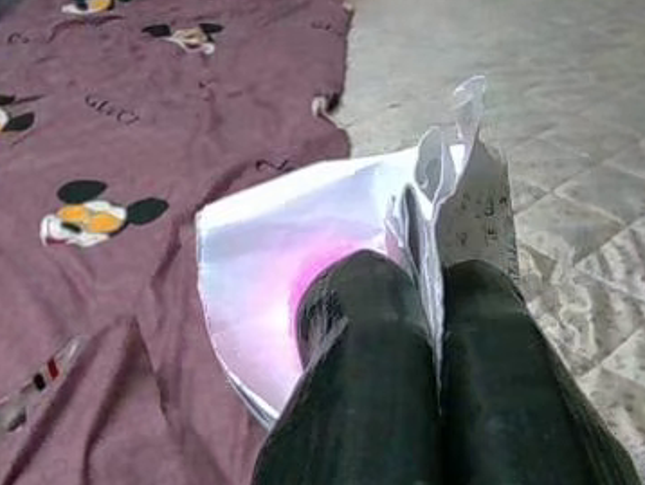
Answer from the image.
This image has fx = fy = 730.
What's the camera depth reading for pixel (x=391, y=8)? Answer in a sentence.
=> The depth at pixel (x=391, y=8) is 130cm.
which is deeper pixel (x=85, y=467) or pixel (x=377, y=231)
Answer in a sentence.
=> Between pixel (x=377, y=231) and pixel (x=85, y=467), the one that lies farther from the camera is pixel (x=85, y=467).
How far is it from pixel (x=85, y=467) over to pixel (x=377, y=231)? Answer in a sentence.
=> The estimated distance from pixel (x=377, y=231) to pixel (x=85, y=467) is 40cm.
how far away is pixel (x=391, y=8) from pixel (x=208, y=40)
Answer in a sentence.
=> The estimated distance from pixel (x=391, y=8) to pixel (x=208, y=40) is 35cm.
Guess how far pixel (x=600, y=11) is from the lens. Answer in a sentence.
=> Measured from the camera, pixel (x=600, y=11) is 123cm away.
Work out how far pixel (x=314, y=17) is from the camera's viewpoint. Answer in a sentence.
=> The distance from the camera to pixel (x=314, y=17) is 121cm.
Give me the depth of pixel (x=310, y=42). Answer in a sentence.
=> Measured from the camera, pixel (x=310, y=42) is 113cm away.
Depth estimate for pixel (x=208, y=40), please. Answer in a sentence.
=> Seen from the camera, pixel (x=208, y=40) lies at a depth of 114cm.
